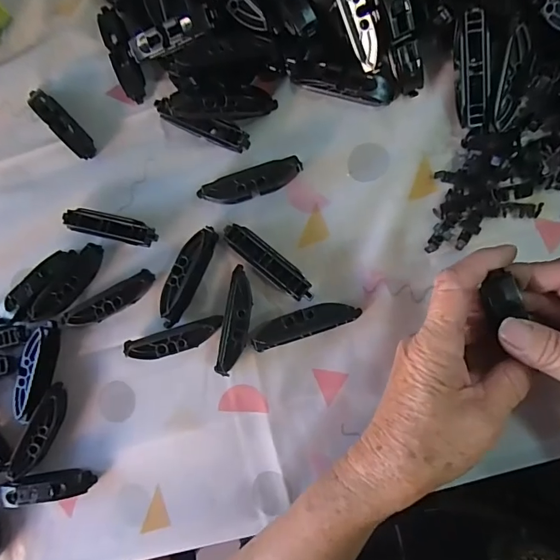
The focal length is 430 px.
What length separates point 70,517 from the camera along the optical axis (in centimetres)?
34.3

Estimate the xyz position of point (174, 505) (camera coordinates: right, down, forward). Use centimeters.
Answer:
(-8.1, 17.4, 33.3)

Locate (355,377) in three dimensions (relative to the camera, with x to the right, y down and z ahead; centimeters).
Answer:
(5.5, 7.1, 31.4)

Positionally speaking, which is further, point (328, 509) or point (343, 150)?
point (343, 150)

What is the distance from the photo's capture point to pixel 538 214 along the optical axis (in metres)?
0.304

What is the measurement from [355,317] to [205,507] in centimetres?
18.6

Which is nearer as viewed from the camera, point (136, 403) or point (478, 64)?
point (478, 64)

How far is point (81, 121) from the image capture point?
1.193 ft

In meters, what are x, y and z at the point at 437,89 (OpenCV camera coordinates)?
(0.119, -0.143, 0.324)

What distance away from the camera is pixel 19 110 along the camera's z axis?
0.365 m

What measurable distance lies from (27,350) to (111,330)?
6.6cm

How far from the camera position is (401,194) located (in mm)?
320

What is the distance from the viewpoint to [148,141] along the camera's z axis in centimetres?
35.6

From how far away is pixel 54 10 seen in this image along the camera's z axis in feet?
1.222

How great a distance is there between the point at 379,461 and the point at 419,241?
0.527ft

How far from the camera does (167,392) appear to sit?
33.9cm

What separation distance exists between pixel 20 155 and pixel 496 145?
14.85 inches

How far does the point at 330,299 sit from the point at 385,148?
122 millimetres

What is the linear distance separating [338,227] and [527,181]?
0.455ft

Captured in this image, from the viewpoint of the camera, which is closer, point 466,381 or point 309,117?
point 466,381

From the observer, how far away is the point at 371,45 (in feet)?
0.988
